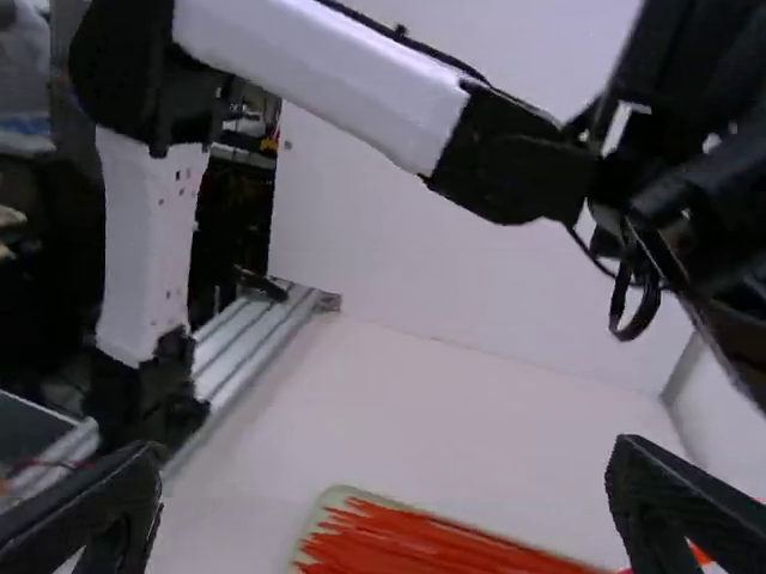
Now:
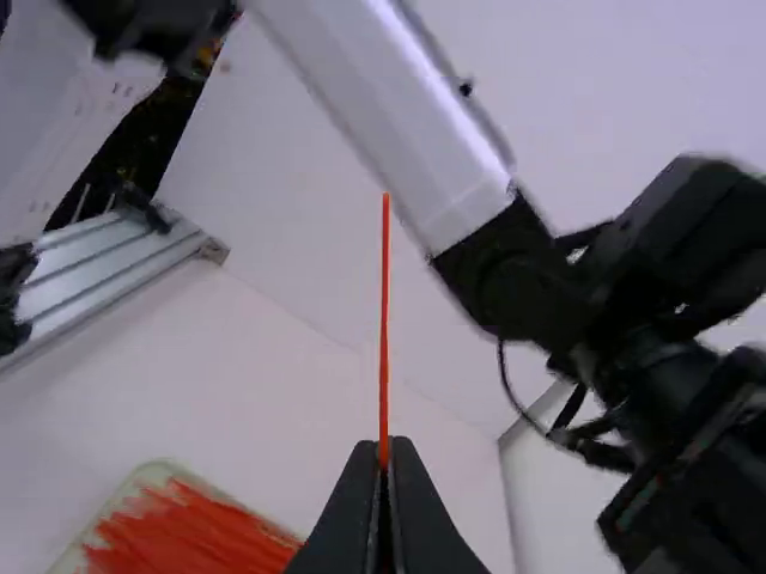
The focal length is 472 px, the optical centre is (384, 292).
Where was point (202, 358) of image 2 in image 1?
[347, 393]
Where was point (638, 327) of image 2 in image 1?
moved
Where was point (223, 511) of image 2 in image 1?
[402, 516]
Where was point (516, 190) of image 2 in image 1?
moved
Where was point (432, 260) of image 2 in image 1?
moved
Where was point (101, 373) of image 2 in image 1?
[270, 427]
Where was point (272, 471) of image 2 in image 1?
[435, 475]
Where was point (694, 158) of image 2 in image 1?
moved
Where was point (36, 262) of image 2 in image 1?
[197, 346]
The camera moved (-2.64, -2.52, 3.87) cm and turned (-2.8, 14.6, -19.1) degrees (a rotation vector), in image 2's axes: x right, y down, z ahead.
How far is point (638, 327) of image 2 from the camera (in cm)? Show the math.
Same point in image 1: it moved, so can't triangulate
Depth by eye ≈ 22.2 cm
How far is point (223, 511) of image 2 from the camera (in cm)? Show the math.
Same point in image 1: (402, 516)
Lens distortion: small
With the camera's turn undone = (402, 516) rotated by (2.8, -14.6, 19.1) degrees = (210, 471)
Parallax in y = 471 - 511 = -40 px
Pixels from centre = 471 - 292 = 179 px
Depth = (focal length × move down - pixels from centre × move ahead) / parallax = (472 × (-2.52) - 179 × 3.87) / (-40) = (-1189.44 - 692.73) / (-40) = -1882.17 / (-40) = 47.1 cm
